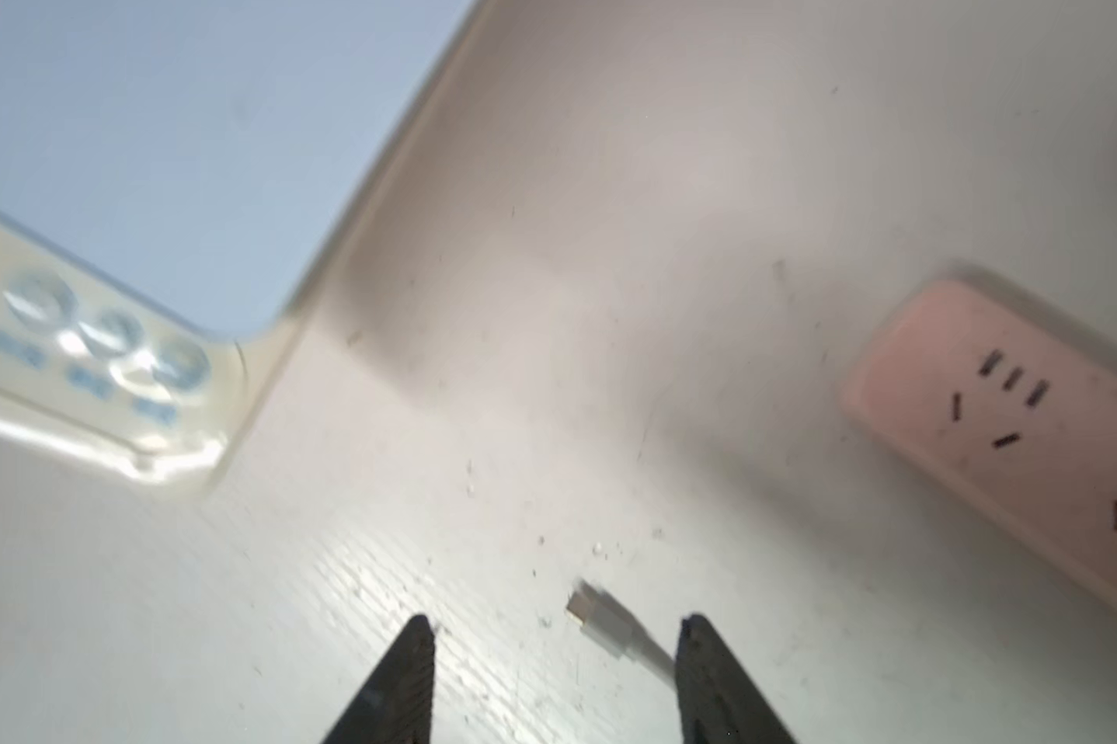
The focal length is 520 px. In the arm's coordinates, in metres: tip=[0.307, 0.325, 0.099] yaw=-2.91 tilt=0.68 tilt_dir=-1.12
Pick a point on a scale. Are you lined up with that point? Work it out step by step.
Scale: at (127, 86)
Going straight down, the gripper lands at: (600, 553)
Error right in the image ≈ -0.094 m
Error up in the image ≈ 0.105 m
Image right, in the arm's axes = (cos(yaw), sin(yaw)) = (cos(-2.91), sin(-2.91)) = (-0.973, -0.230)
Image up, in the arm's axes = (-sin(yaw), cos(yaw)) = (0.230, -0.973)
Move = error right × image right + error up × image up = -0.094 × (-0.973, -0.230) + 0.105 × (0.230, -0.973) = (0.116, -0.081) m
Goal = tip + move = (0.307, 0.325) + (0.116, -0.081) = (0.423, 0.244) m
Distance to move = √(0.116² + (-0.081)²) = 0.141 m
Lined up (within 0.02 m)? 0.141 ≥ 0.02, so no
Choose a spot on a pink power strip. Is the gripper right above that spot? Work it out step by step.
Pink power strip: at (1063, 447)
Going straight down, the gripper lands at: (600, 553)
Error right in the image ≈ 0.124 m
Error up in the image ≈ 0.034 m
Image right, in the arm's axes = (cos(yaw), sin(yaw)) = (cos(-2.91), sin(-2.91)) = (-0.973, -0.230)
Image up, in the arm's axes = (-sin(yaw), cos(yaw)) = (0.230, -0.973)
Move = error right × image right + error up × image up = 0.124 × (-0.973, -0.230) + 0.034 × (0.230, -0.973) = (-0.113, -0.062) m
Goal = tip + move = (0.307, 0.325) + (-0.113, -0.062) = (0.194, 0.263) m
Distance to move = √((-0.113)² + (-0.062)²) = 0.129 m
Lined up (within 0.02 m)? 0.129 ≥ 0.02, so no
